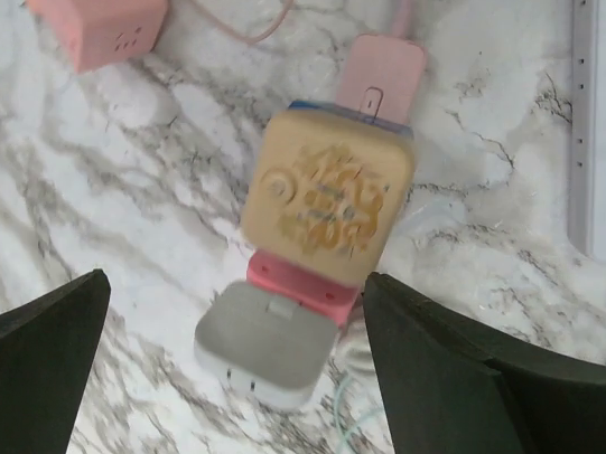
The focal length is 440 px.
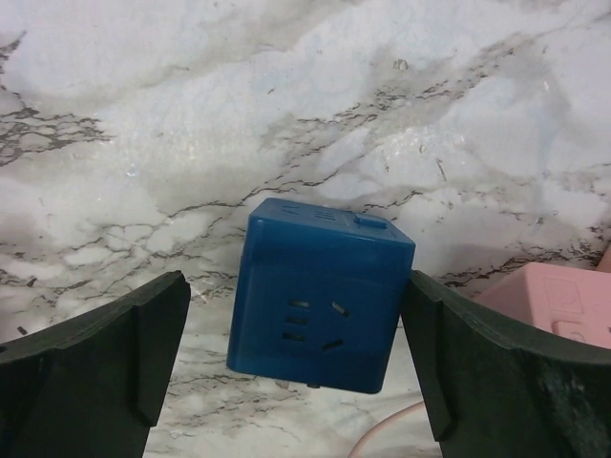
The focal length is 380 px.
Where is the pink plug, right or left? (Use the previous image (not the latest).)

left

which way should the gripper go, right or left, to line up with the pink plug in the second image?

right

